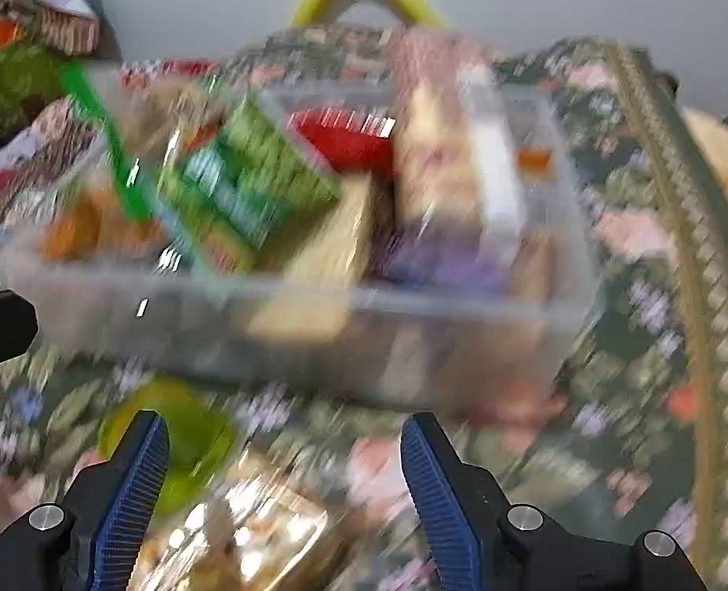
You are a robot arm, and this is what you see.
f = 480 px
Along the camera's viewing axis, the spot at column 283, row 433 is 19.2cm out.
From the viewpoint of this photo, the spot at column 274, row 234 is 18.6cm away.
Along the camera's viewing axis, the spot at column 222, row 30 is 136.1cm out.
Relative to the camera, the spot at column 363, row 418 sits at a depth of 19.5cm.
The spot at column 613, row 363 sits 20.6cm from the camera.
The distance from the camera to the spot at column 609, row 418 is 18.7cm.
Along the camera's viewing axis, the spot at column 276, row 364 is 19.4cm out.
